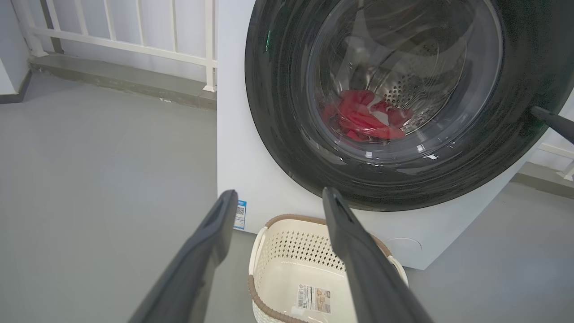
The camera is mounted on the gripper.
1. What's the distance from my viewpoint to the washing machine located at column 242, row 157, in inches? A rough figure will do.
17
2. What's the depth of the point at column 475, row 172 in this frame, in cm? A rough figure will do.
34
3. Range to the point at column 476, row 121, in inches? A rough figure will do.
13
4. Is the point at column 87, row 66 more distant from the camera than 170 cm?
no
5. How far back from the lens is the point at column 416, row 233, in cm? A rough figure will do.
49
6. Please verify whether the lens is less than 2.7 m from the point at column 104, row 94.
yes
